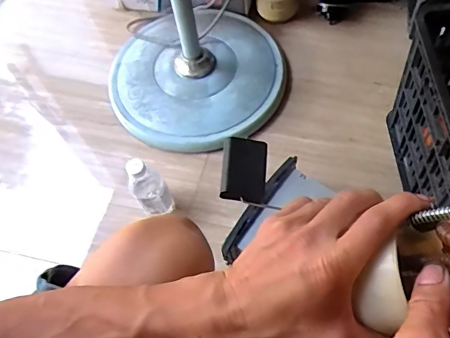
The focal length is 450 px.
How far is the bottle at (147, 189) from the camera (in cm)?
84.1
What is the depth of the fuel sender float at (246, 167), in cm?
37.7
